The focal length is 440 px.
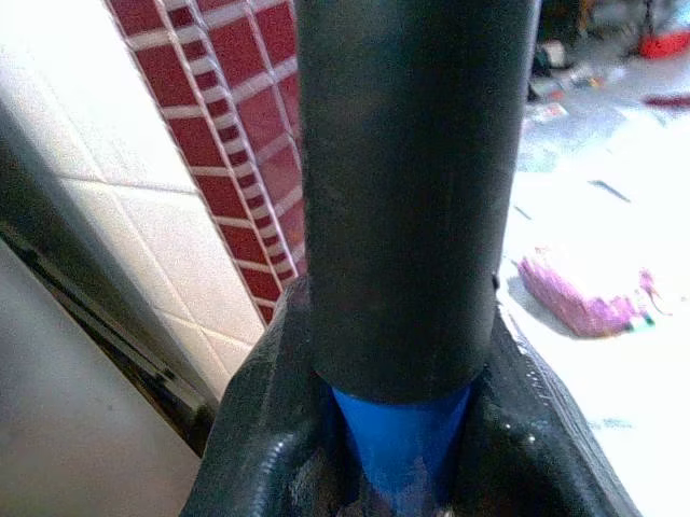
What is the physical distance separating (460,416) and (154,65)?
329 millimetres

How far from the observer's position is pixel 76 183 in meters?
0.557

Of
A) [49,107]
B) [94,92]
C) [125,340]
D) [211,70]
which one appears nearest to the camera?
[211,70]

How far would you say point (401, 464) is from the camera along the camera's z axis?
0.201ft

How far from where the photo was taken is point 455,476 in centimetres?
6.7

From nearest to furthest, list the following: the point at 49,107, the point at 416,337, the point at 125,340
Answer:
the point at 416,337
the point at 49,107
the point at 125,340

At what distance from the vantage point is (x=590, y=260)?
39.83 inches

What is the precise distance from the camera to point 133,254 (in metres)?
0.605

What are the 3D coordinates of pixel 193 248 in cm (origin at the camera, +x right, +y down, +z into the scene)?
(-16.6, -0.5, 48.0)

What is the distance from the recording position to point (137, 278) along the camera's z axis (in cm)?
65.9

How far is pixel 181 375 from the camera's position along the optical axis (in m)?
0.873

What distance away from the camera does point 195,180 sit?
374 millimetres

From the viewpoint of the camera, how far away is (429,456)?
0.061m

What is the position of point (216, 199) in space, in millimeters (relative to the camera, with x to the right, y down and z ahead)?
(-110, -45, 374)

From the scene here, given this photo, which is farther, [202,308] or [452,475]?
[202,308]

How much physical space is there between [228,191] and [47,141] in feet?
1.026

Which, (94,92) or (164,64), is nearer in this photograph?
(164,64)

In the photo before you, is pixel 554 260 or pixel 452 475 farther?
pixel 554 260

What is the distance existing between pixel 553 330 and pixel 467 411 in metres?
1.097

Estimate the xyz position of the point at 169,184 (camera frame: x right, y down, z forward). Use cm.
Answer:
(-16.8, -6.5, 42.1)

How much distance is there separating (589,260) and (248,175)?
929mm

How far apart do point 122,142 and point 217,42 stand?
18.2 centimetres
